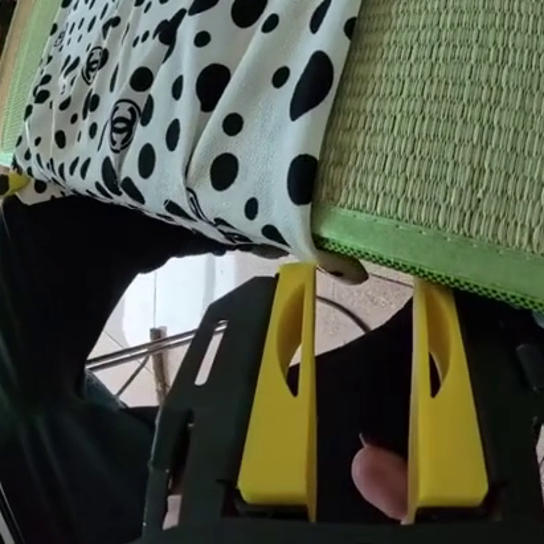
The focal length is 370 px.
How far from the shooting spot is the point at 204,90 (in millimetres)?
202

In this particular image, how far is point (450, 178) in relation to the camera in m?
0.12

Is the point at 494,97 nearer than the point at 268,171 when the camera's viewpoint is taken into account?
Yes

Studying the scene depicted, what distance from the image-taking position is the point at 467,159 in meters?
0.12

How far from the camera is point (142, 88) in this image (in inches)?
10.12

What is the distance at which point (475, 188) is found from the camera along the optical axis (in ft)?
0.38

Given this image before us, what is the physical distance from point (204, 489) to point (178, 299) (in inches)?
58.36

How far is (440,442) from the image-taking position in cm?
6.2

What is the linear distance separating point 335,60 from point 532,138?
3.52 inches

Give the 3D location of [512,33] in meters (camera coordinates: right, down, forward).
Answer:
(0.085, -0.092, 0.103)

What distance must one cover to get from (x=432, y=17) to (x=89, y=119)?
0.32m

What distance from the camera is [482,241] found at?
0.12 metres

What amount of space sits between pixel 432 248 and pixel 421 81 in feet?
0.22

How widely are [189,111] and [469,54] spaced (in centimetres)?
15.4

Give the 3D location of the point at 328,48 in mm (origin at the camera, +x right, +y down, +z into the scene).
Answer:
(21, -99, 147)

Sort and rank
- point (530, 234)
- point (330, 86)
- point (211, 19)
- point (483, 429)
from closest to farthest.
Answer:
point (483, 429) < point (530, 234) < point (330, 86) < point (211, 19)

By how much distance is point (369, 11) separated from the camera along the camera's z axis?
14.4 cm

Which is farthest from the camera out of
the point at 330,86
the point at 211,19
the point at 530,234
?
the point at 211,19

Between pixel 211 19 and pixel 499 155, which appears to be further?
pixel 211 19

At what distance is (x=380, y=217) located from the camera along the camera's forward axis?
0.14 metres

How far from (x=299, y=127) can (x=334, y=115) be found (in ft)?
0.06

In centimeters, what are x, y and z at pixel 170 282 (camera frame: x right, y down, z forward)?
(-42.0, 4.1, 152.7)

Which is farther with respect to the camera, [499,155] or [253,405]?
[499,155]
